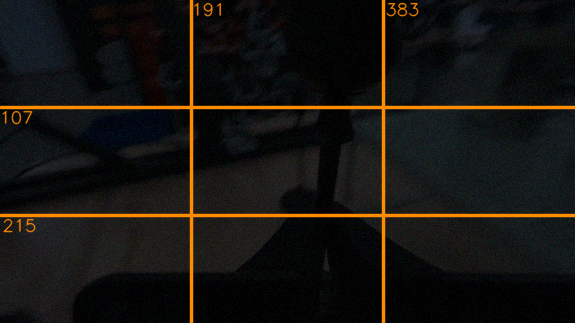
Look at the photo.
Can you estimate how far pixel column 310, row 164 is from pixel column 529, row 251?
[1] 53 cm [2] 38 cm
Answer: 2
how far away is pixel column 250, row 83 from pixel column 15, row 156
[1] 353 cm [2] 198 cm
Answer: 2
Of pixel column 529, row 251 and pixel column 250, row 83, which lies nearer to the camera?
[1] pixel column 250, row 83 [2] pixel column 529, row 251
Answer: 2
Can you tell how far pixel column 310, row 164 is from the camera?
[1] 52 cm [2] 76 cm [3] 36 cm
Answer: 1
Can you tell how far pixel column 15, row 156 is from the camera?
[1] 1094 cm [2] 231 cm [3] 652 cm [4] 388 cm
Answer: 2
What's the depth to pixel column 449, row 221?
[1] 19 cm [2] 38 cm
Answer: 2
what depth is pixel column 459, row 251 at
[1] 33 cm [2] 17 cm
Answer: 1
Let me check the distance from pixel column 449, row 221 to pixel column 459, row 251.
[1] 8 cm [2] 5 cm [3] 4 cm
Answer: 2
